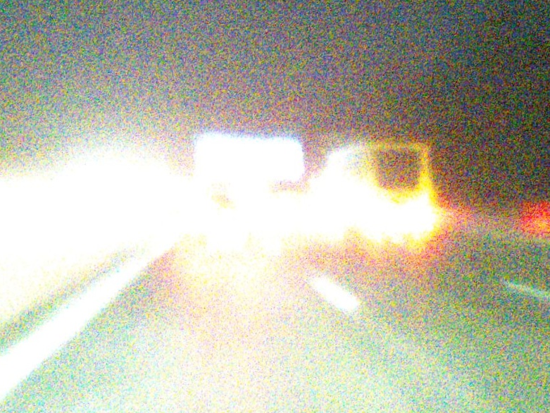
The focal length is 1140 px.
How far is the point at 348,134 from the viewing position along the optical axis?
47876mm

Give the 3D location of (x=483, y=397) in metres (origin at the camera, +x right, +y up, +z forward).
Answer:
(1.63, -1.42, 8.93)

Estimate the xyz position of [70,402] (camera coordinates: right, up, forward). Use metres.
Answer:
(-1.51, -1.36, 8.33)

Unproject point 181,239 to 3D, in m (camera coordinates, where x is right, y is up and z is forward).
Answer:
(-2.36, -0.80, 28.62)

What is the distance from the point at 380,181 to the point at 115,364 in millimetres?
37945

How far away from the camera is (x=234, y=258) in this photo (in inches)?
1130

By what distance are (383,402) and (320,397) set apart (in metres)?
0.49

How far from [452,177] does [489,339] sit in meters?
35.2

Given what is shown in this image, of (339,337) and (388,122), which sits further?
(388,122)

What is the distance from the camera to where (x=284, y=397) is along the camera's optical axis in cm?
889

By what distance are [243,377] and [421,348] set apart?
2.81 meters

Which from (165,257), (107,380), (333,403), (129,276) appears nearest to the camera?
(333,403)

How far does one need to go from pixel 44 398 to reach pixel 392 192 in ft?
131

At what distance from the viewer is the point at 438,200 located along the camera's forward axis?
157 feet

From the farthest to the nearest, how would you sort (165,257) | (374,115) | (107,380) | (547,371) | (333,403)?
(374,115)
(165,257)
(547,371)
(107,380)
(333,403)

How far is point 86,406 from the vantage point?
8.24 m

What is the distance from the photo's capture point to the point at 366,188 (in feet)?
157

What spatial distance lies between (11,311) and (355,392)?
7.05 metres

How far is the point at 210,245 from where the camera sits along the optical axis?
1133 inches

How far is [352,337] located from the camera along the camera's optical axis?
12637mm

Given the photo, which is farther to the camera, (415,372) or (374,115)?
(374,115)

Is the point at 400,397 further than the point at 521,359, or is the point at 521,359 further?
the point at 521,359

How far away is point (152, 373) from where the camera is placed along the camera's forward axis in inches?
398
